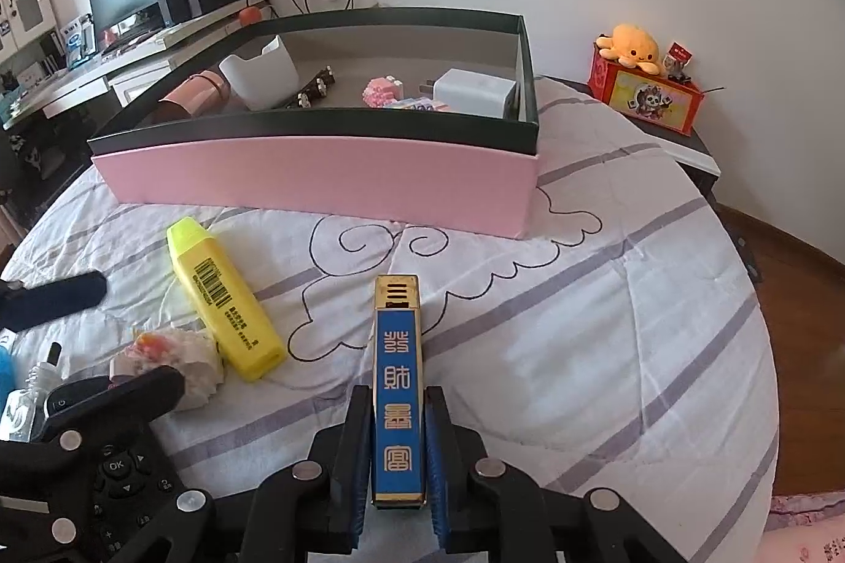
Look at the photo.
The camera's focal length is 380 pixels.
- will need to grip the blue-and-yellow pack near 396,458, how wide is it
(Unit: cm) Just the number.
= 1.4
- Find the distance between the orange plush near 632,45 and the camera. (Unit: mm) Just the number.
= 688
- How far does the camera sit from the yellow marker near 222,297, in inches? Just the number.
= 5.8
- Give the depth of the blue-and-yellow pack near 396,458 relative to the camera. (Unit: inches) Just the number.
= 3.8
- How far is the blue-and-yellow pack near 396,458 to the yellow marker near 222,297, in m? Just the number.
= 0.099
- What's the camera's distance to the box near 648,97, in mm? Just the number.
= 775
